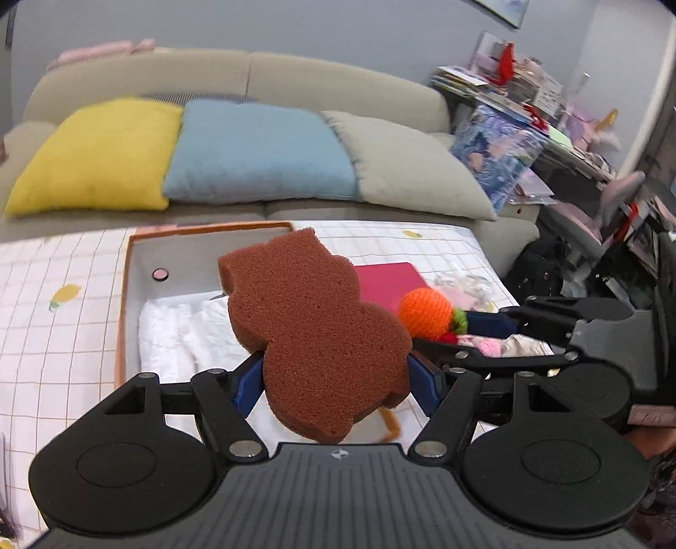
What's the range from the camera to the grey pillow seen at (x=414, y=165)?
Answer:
29.2 in or so.
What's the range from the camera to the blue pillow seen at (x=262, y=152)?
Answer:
23.9 in or so.
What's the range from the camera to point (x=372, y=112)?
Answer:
48.7 in or so.
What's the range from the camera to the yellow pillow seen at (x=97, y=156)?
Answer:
18.5 in or so.
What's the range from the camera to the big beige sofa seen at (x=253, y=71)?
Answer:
39.4 in or so.
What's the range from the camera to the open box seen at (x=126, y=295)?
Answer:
10.7 in or so.
